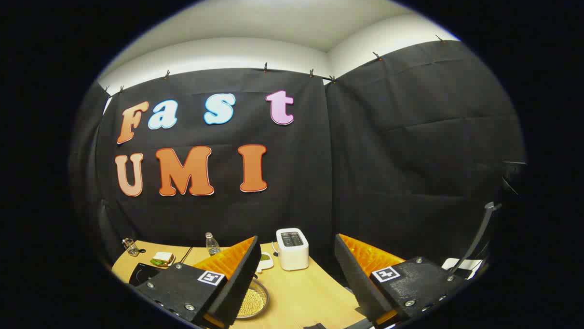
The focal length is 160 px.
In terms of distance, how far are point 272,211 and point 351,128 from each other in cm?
75.1

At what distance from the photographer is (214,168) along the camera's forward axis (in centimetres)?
76.5

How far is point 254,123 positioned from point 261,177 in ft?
1.175

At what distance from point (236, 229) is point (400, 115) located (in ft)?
3.644

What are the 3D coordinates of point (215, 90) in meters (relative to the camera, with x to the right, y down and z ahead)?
(-0.464, -0.511, 0.754)

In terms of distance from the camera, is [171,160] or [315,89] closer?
[171,160]

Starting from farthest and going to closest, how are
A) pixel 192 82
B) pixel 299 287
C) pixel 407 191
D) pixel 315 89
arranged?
1. pixel 315 89
2. pixel 192 82
3. pixel 407 191
4. pixel 299 287

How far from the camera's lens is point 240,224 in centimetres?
81.5

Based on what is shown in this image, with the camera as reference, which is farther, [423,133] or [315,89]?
[315,89]

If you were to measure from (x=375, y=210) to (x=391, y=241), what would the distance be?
209 mm

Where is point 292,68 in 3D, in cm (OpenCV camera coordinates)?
(0.0, -86.7, 101.6)

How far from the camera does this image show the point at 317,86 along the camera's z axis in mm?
1049

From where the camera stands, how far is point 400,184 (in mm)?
558

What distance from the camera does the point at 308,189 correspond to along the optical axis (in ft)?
3.186

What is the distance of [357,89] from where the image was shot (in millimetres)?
781

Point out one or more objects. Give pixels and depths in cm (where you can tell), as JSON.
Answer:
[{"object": "cooktop", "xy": [142, 274]}, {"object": "table", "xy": [304, 297]}, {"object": "toaster", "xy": [292, 249], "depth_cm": 49.8}, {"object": "dark stand", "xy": [482, 230]}]

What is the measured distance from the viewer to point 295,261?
499 millimetres

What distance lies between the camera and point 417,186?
0.476m
